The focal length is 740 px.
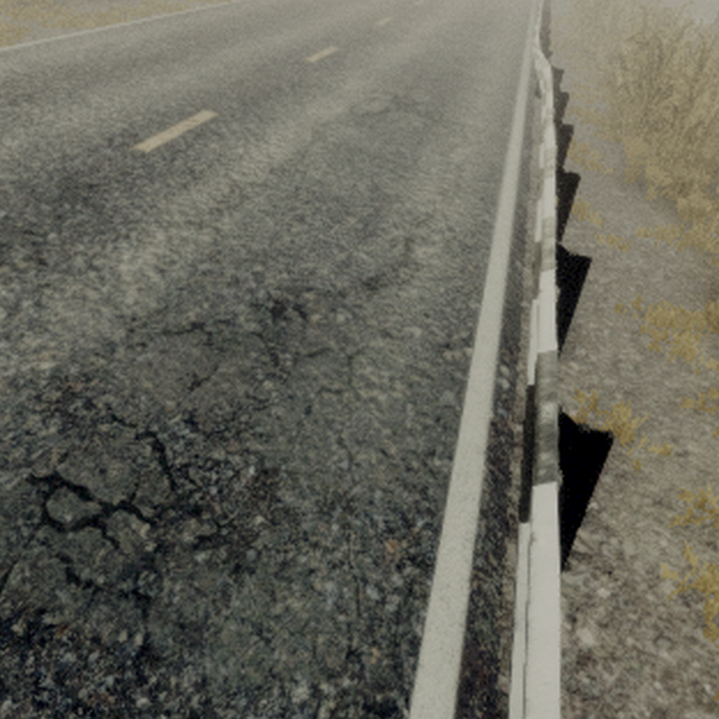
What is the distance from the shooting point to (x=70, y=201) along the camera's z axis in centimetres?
587

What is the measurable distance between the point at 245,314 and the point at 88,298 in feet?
3.26

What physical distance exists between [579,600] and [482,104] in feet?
31.7

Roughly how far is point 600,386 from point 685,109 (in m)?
6.06

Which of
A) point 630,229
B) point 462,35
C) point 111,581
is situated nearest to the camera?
point 111,581

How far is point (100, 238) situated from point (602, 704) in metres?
4.35

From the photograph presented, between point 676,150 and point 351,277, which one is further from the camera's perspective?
point 676,150

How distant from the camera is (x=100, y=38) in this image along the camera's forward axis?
37.5 ft

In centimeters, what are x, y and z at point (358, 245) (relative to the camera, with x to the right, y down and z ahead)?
(0, -99, 618)

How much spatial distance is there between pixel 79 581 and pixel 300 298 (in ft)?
8.70

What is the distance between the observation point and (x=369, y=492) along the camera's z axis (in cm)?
380

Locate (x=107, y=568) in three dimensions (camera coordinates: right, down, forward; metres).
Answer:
(-1.02, 0.83, 3.13)

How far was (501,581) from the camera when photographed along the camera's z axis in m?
3.63

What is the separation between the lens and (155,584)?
10.2 feet

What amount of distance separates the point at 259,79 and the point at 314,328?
6724 mm

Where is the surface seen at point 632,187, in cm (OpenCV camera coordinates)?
(370, -236, 971)

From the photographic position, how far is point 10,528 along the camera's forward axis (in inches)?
126

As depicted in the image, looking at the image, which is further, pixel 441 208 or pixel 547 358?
pixel 441 208

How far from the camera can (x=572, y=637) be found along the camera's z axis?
137 inches

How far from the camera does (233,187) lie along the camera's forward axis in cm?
670

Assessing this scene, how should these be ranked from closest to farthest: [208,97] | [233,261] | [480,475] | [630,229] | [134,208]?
1. [480,475]
2. [233,261]
3. [134,208]
4. [630,229]
5. [208,97]

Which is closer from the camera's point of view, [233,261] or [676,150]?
[233,261]

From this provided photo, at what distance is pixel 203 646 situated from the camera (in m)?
2.93
